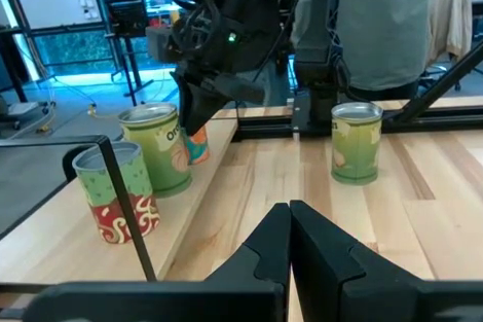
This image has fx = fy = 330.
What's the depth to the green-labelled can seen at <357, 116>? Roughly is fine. About 44 cm.
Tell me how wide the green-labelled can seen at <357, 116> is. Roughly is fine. 6 cm
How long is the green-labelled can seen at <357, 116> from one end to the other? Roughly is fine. I'd put the green-labelled can seen at <357, 116> at 11 cm.
